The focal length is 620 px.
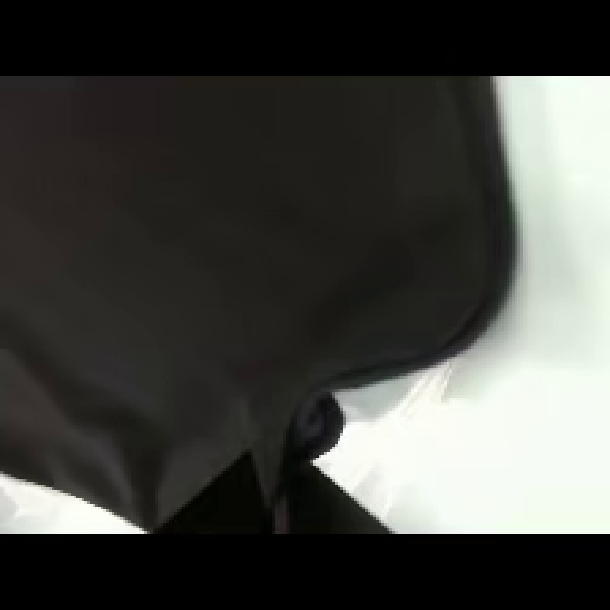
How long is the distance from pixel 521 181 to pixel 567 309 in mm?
33

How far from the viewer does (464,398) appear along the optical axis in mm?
181

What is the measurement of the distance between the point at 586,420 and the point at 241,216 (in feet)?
0.358

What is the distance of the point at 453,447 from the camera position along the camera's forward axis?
192mm

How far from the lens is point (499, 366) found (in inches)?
6.64

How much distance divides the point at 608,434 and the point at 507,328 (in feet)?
0.119

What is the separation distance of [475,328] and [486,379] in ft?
0.053

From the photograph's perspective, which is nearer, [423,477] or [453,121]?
[453,121]

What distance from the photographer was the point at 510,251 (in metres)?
0.152

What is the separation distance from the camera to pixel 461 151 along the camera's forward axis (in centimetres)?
14.6

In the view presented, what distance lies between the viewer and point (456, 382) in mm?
180

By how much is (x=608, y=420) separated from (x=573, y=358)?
19mm

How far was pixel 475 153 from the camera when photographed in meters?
0.145

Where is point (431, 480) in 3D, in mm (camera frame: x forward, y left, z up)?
(204, -55, -46)

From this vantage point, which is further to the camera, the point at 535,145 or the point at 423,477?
the point at 423,477

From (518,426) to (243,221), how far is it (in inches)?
3.85

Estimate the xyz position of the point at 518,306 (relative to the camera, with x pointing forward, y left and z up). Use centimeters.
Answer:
(15.7, -6.4, 0.8)

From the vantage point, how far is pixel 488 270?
0.157 metres

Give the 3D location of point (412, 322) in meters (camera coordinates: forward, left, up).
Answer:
(0.177, -0.042, 0.005)

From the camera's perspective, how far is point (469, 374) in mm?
176

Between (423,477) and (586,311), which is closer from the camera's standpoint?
(586,311)
